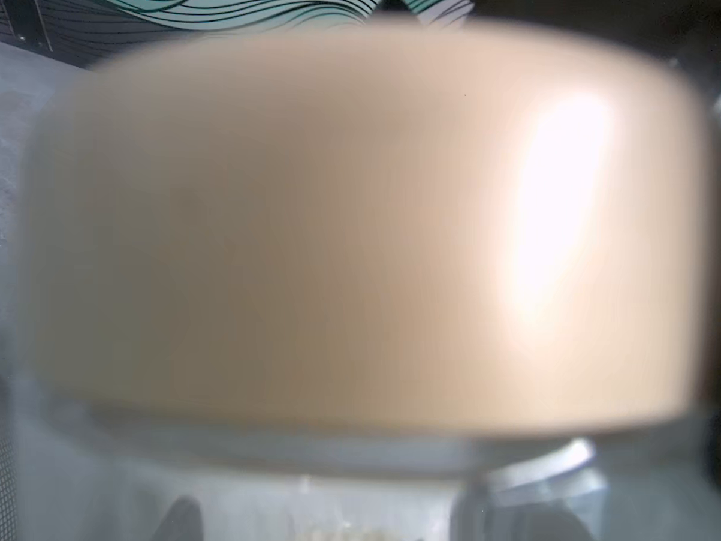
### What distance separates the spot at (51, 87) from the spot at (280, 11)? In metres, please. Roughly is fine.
0.31 metres

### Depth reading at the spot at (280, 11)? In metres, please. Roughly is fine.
0.57 metres

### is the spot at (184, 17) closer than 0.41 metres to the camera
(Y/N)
N

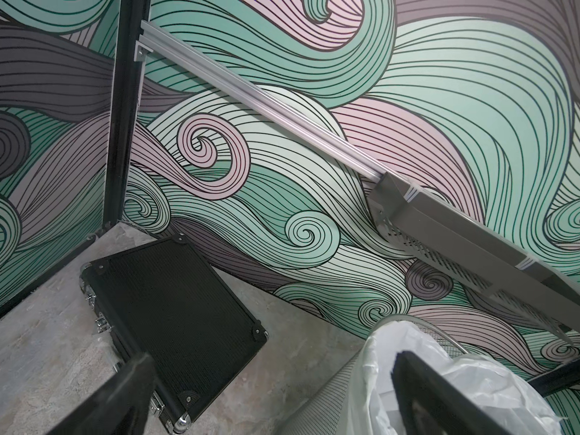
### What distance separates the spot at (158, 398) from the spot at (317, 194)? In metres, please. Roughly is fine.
0.43 metres

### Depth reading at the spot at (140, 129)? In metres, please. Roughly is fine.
0.50 metres

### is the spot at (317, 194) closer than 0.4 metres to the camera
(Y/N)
N

